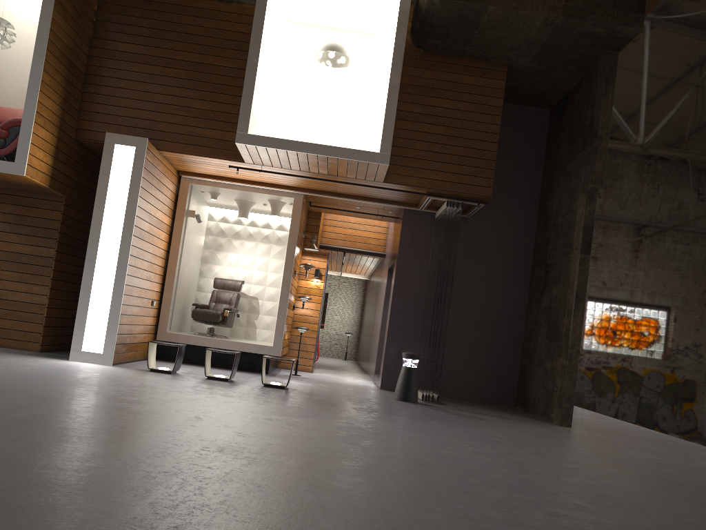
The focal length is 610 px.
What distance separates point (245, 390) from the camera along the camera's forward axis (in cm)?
737

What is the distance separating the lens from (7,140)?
767 cm

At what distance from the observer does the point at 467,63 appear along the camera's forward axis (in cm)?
896

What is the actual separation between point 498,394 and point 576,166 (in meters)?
3.81

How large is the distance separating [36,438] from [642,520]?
3.56 m

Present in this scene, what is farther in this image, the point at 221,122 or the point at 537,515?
the point at 221,122

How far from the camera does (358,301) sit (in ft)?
64.2

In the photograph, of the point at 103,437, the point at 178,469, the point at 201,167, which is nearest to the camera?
the point at 178,469

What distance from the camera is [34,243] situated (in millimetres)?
8591

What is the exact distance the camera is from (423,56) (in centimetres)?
895

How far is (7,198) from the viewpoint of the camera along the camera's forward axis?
861 centimetres

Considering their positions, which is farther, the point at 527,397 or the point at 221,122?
the point at 527,397

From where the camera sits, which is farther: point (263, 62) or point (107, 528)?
point (263, 62)

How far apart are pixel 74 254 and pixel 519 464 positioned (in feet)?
23.9

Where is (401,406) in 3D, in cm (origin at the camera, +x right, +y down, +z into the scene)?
(63, 144, 796)

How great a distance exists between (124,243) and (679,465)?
702cm

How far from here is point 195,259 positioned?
11109 mm

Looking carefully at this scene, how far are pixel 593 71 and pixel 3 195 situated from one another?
8.54 meters

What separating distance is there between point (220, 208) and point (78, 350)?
4461 millimetres

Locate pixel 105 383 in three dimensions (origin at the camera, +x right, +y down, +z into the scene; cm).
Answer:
(-256, 90, 630)

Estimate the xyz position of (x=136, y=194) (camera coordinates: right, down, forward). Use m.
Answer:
(-2.90, -1.36, 8.19)

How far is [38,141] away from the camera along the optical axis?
25.3 feet

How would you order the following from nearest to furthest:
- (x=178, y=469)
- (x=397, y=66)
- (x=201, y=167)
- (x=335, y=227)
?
(x=178, y=469) < (x=397, y=66) < (x=201, y=167) < (x=335, y=227)
